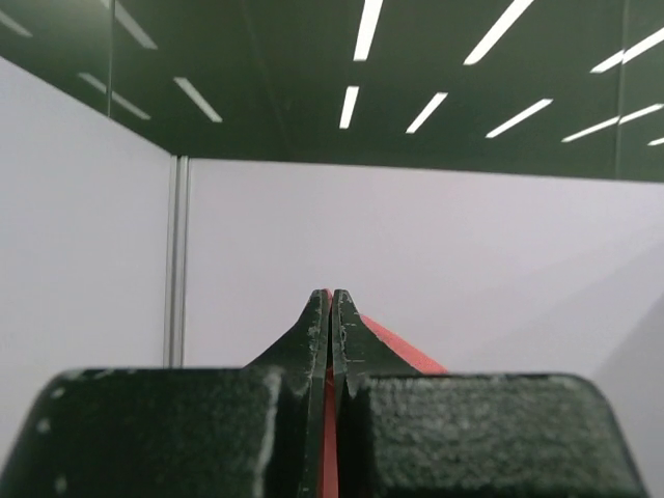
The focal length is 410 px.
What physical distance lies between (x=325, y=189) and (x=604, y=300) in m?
0.642

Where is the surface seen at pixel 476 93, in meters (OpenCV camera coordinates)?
(0.374, -0.420, 1.067)

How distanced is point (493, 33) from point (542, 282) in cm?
67.5

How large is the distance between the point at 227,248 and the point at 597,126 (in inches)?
39.42

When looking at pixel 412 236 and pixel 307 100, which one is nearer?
pixel 412 236

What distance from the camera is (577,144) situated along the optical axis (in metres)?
1.064

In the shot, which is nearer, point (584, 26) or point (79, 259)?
point (79, 259)

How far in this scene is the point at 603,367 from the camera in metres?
0.859

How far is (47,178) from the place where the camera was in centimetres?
50.0

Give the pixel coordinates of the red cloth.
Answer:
(399,348)

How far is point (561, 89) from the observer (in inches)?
41.48

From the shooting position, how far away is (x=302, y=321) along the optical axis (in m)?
0.111

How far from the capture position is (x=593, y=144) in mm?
1064

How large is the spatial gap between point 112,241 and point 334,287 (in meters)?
0.410

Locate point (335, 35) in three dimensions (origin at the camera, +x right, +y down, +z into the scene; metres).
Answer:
(0.000, -0.569, 1.058)

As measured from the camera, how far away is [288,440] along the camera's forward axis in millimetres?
44

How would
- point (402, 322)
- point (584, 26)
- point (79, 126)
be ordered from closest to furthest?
point (79, 126)
point (402, 322)
point (584, 26)

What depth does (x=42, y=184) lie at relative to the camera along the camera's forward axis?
493 mm
